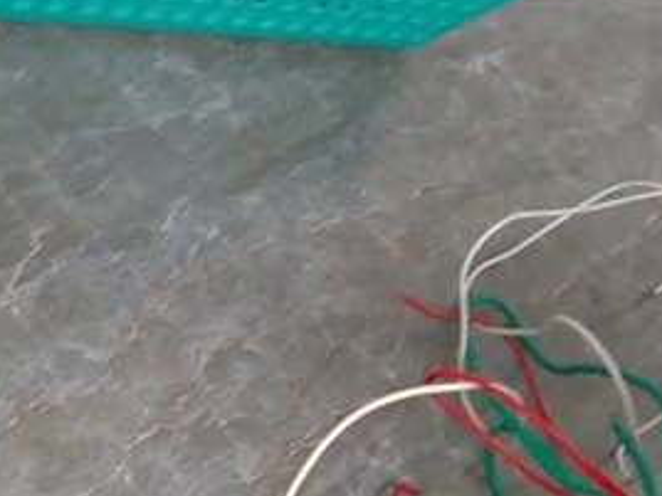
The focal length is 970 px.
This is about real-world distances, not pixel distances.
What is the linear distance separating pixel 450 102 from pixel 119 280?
16.4 cm

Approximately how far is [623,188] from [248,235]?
179 millimetres

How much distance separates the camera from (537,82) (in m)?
0.416

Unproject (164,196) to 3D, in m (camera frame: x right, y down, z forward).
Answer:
(-0.052, -0.016, 0.296)

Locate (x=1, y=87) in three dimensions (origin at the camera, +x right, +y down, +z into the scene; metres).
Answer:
(-0.099, -0.049, 0.282)

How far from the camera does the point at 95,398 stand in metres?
0.256

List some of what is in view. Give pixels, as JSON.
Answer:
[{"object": "cream-white cable", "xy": [317, 452]}]

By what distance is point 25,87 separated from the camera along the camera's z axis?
0.942ft

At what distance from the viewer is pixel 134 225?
0.939ft

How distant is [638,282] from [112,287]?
0.701 ft

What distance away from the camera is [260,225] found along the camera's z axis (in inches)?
12.23

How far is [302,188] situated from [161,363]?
8.5cm

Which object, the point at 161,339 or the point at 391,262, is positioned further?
the point at 391,262

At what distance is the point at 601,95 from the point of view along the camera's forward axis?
433 millimetres

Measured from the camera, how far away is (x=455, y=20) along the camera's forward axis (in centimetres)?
35.5

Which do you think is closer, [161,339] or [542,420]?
[161,339]

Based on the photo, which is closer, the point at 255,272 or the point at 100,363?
the point at 100,363

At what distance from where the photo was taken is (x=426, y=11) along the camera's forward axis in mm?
341
